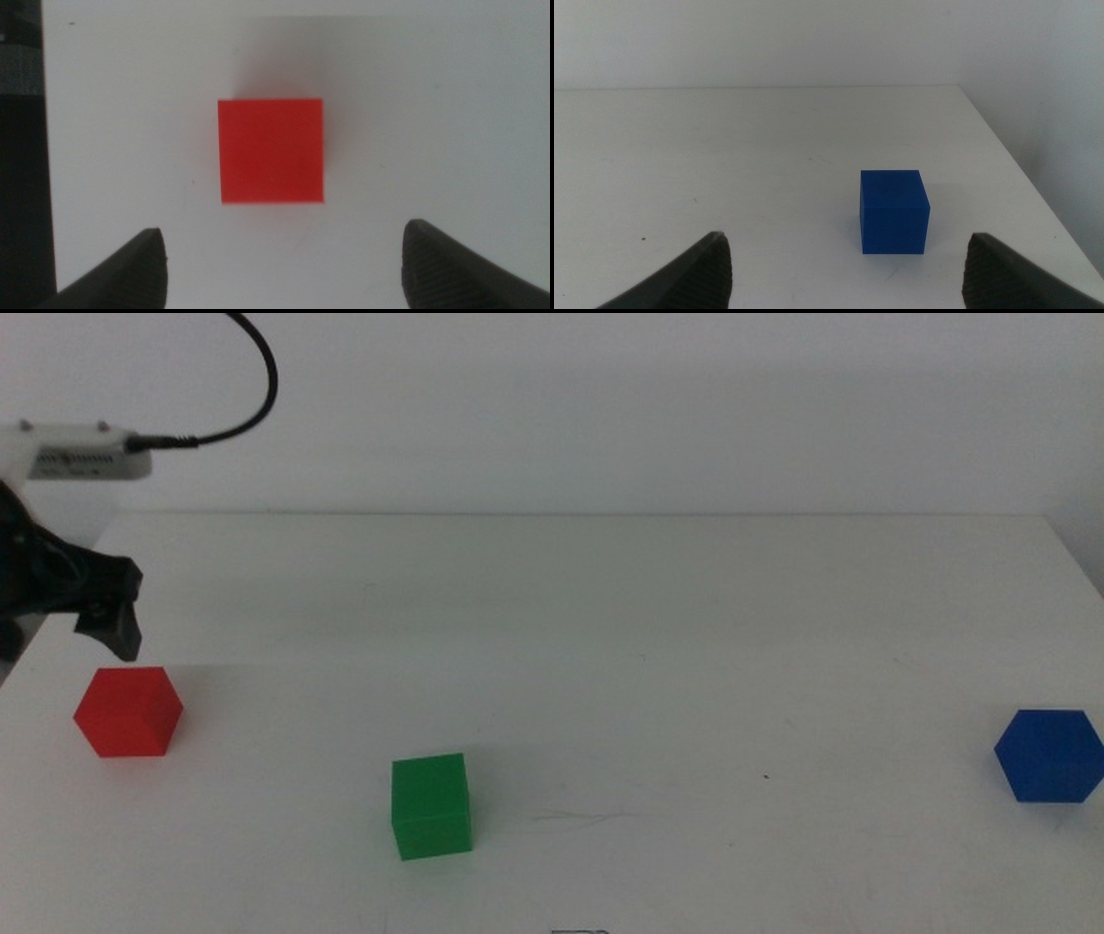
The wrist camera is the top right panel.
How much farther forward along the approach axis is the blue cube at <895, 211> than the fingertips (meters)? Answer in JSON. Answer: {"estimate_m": 0.163}
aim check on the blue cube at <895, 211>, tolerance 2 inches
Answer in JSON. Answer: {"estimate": false}
